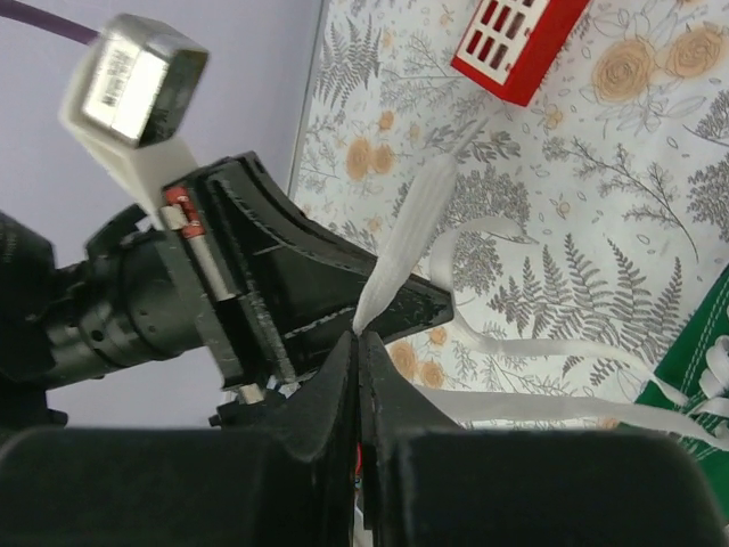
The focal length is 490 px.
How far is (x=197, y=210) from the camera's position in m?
0.19

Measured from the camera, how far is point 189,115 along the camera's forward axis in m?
0.63

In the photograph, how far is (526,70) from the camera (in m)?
0.35

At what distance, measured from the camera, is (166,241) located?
190 mm

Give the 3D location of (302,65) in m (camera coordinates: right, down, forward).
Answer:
(-0.079, -0.264, 0.627)

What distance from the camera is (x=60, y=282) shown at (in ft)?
0.69

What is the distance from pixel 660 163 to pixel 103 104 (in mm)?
302

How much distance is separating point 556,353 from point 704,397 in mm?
124

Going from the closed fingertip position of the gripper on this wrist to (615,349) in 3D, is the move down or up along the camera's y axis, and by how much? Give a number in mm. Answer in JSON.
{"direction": "down", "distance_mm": 29}

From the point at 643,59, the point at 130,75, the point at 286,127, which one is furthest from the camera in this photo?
the point at 286,127

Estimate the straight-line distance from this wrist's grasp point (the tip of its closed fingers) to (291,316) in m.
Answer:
0.08

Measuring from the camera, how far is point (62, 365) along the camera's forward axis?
221 millimetres

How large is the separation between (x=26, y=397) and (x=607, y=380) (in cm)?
33.8

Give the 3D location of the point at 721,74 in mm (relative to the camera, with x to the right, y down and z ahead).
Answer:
(200, -111, 275)

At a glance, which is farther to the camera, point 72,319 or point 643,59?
point 643,59

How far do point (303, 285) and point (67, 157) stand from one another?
1.604 ft

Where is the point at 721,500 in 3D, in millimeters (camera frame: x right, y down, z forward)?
(182, 116, 248)

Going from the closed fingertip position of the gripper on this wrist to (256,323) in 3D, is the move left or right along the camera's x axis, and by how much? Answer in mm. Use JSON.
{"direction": "left", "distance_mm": 45}

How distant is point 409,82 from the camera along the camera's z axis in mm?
472

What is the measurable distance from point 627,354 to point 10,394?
0.34 meters

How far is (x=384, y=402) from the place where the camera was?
89 mm

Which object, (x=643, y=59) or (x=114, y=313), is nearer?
(x=114, y=313)

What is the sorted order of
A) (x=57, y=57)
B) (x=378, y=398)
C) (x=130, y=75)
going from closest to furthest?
(x=378, y=398) < (x=130, y=75) < (x=57, y=57)

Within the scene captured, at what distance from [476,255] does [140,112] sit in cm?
29.5

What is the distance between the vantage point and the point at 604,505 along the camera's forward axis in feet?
0.10

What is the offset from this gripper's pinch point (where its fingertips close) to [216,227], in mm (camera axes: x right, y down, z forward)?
(-57, -38, 46)

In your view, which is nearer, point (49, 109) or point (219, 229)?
point (219, 229)
